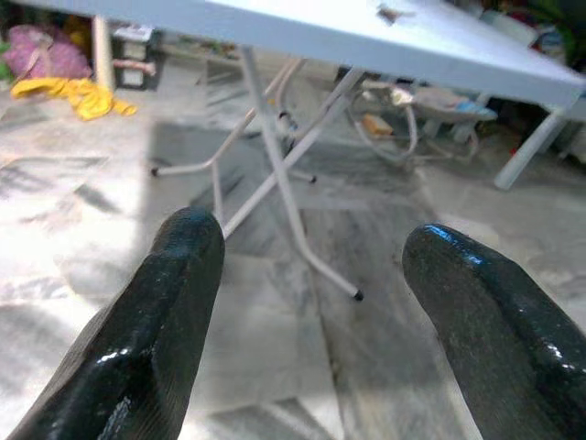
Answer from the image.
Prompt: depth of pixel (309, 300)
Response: It's 104.7 centimeters away.

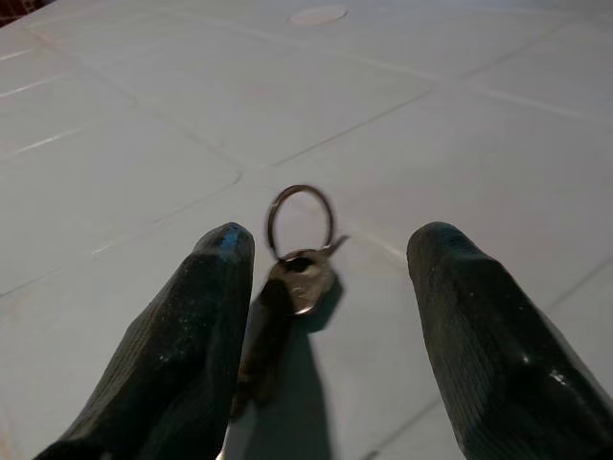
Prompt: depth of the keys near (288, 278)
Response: It's 11.3 centimeters away.

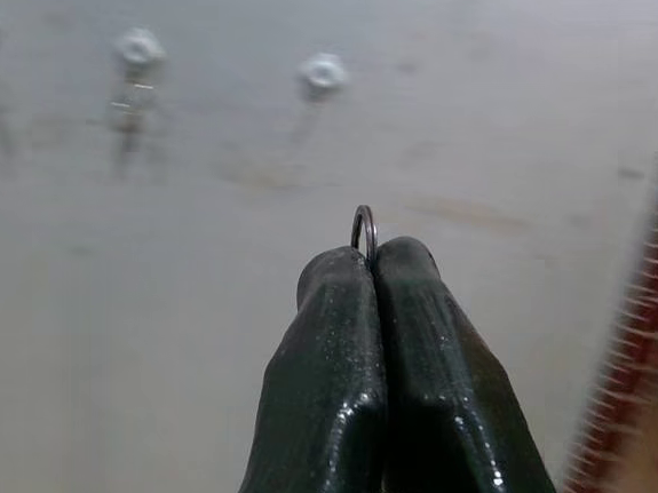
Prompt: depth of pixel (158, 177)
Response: It's 62.7 centimeters away.

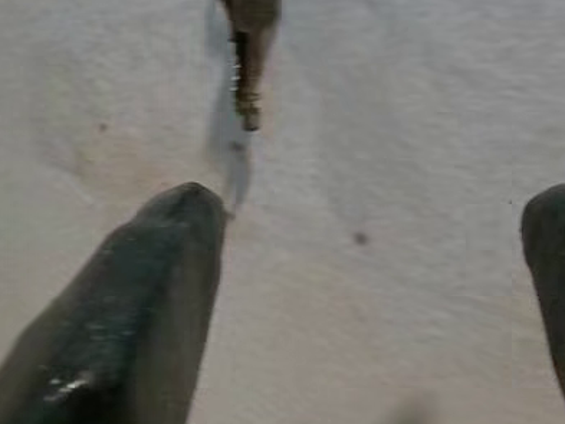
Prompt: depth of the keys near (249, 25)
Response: It's 16.1 centimeters away.

